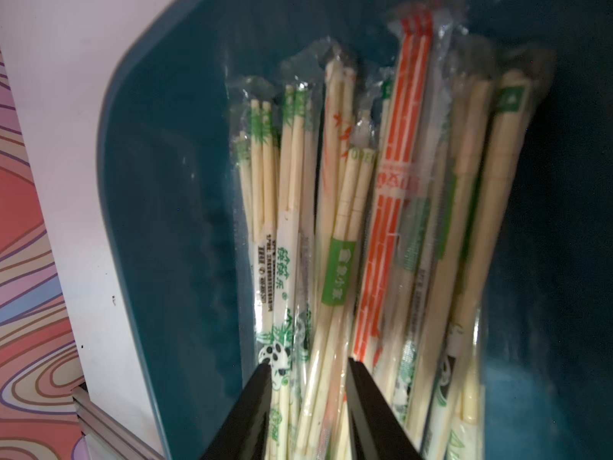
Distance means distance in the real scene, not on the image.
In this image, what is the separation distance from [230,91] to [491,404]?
15.8 cm

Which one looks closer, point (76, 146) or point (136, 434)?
point (76, 146)

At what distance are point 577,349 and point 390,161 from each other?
89 millimetres

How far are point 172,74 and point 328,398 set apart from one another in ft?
0.470

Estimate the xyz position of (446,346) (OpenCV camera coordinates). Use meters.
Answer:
(0.054, 0.042, 0.097)

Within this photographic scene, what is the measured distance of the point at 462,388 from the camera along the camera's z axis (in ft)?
0.333

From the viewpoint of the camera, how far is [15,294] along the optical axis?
1.175 feet

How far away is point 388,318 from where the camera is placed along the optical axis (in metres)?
0.107

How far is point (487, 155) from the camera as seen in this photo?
0.079 m

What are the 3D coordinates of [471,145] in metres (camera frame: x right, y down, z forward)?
(0.051, -0.024, 0.077)

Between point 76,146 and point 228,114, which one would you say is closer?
point 228,114

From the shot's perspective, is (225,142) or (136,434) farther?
(136,434)

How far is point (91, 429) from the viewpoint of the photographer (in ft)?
1.294

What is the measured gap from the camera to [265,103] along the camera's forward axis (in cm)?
11.0

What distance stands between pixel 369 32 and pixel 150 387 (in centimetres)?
16.3

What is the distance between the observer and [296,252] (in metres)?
0.123

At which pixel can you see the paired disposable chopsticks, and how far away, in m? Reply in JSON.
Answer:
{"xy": [354, 198], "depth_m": 0.104}

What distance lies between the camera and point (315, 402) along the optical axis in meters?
0.130
